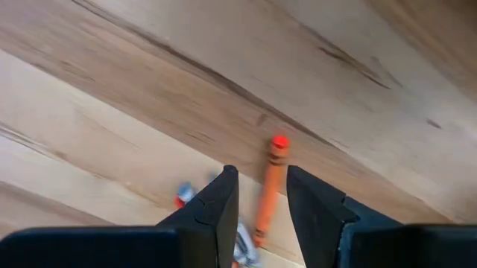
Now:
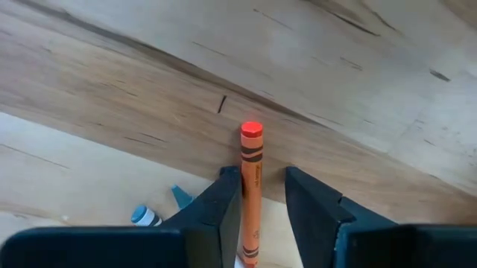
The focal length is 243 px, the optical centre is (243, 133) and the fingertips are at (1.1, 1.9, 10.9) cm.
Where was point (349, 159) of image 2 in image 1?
[352, 175]
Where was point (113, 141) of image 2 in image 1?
[177, 134]
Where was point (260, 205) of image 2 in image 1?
[276, 198]
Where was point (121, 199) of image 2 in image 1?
[172, 176]
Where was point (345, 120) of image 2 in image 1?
[354, 146]
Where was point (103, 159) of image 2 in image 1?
[166, 146]
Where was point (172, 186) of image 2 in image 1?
[211, 173]
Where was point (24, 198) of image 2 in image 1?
[104, 164]
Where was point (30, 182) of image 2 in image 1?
[111, 153]
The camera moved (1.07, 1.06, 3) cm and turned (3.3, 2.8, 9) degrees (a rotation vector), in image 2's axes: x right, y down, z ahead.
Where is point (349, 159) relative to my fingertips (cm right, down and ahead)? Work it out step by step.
In image 1: (352, 175)
Lens distortion: small
Corrected for the turn = (352, 175) rotated by (-3.3, -2.8, -9) degrees = (345, 172)
Shift in y = 172 − 159 = 13 px
Pixels from centre = 172 − 133 = 39 px
Depth = (focal length × move down − pixels from centre × move ahead) ÷ shift = (243 × 1.06 − 39 × 3) ÷ 13 = (257.58 − 117) ÷ 13 = 140.58 ÷ 13 = 10.8 cm
Right of the camera = (x − centre x) × depth ÷ focal length = (349 − 243) × 10.8 ÷ 243 = 4.7 cm
Down from the camera = (y − centre y) × depth ÷ focal length = (159 − 133) × 10.8 ÷ 243 = 1.2 cm
Offset = (right, down, depth) − fingertips = (4.7, 1.2, 10.8) − (1.1, 1.9, 10.9) = (3.6, -0.7, -0.1) cm
Between the fingers? maybe
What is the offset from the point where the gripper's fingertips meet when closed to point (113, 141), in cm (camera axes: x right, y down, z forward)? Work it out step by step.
In image 1: (177, 134)
Lens distortion: small
Corrected for the turn = (177, 134) rotated by (-3.3, -2.8, -9) degrees = (166, 160)
Shift in x = 166 − 113 = 53 px
Pixels from centre = 166 − 243 = -77 px
Depth = (focal length × move right − pixels from centre × move ahead) ÷ shift = (243 × 1.07 − (-77) × 3) ÷ 53 = (260.01 − (-231)) ÷ 53 = 491.01 ÷ 53 = 9.3 cm
Right of the camera = (x − centre x) × depth ÷ focal length = (113 − 243) × 9.3 ÷ 243 = -5.0 cm
Down from the camera = (y − centre y) × depth ÷ focal length = (141 − 133) × 9.3 ÷ 243 = 0.3 cm
Offset = (right, down, depth) − fingertips = (-5.0, 0.3, 9.3) − (1.1, 1.9, 10.9) = (-6.1, -1.6, -1.6) cm
Between the fingers? no
